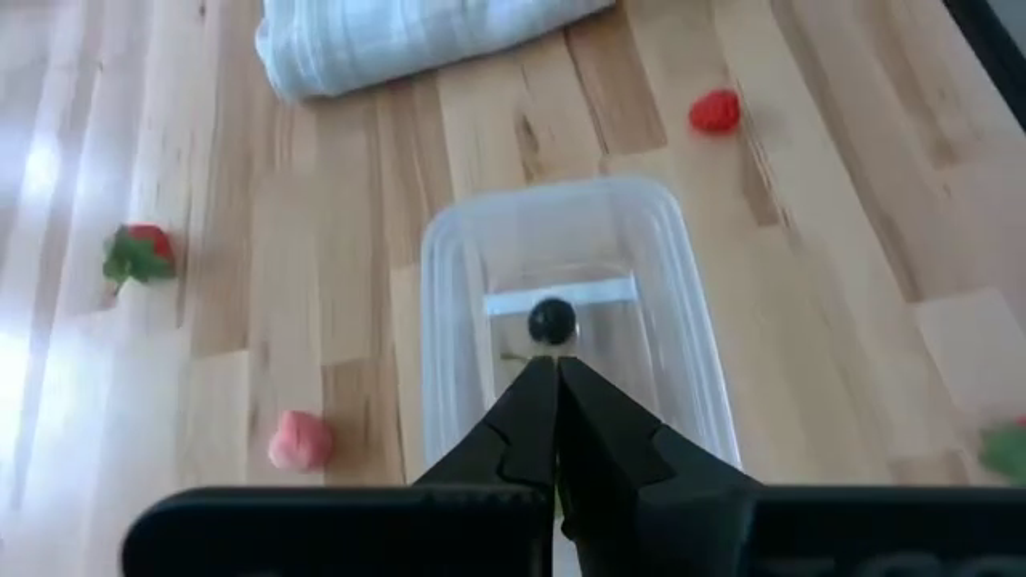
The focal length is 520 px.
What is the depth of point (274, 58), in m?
0.341
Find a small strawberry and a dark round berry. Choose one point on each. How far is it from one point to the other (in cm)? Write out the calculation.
Small strawberry: pixel (140, 257), depth ~ 31.1 cm
Dark round berry: pixel (553, 318), depth ~ 26.2 cm
Difference in the image plane ~ 24.9 cm
Depth difference = 31.1 - 26.2 = 4.9 cm
Distance = sqrt(difference in the image plane**2 + depth difference**2) = sqrt(24.9**2 + 4.9**2) = 25.4 cm
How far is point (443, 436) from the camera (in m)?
0.219
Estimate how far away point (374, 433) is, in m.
0.275
